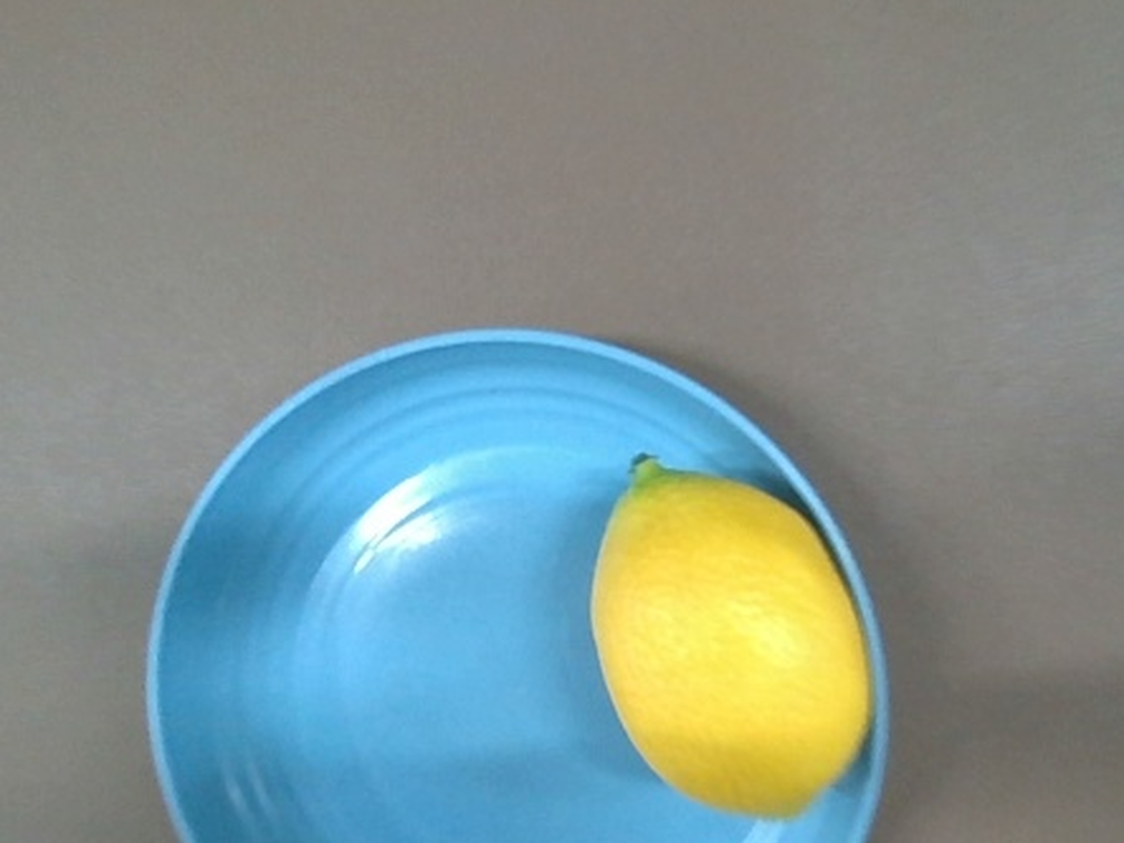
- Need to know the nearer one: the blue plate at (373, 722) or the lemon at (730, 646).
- The lemon.
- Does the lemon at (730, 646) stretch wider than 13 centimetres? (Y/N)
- N.
